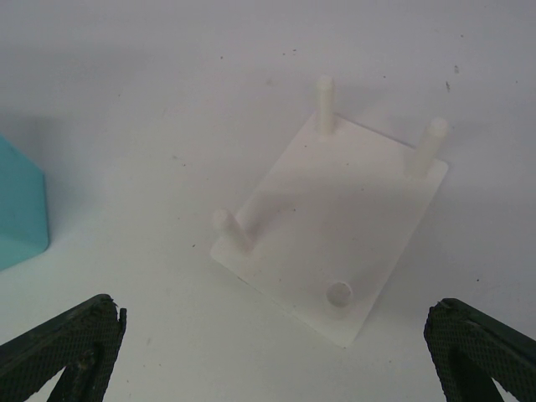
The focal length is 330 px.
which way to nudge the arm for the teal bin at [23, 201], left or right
My answer: left.
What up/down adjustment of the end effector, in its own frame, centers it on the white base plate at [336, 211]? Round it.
It's 5cm down in the gripper's frame.
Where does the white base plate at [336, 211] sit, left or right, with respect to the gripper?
Right, no doubt.
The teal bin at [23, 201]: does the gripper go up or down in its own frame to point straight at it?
Move the gripper down.
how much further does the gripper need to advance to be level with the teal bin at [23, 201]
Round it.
18cm or so.
